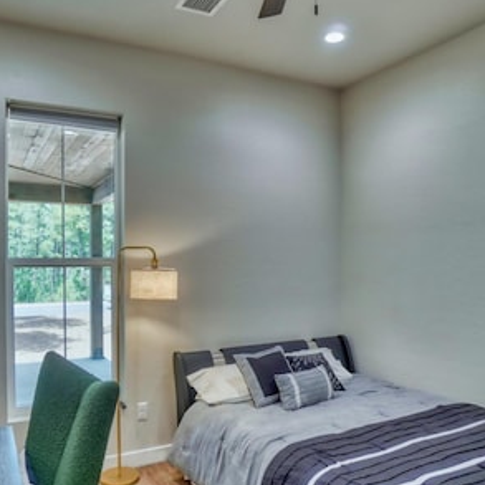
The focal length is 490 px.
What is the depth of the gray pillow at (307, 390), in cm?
316.6
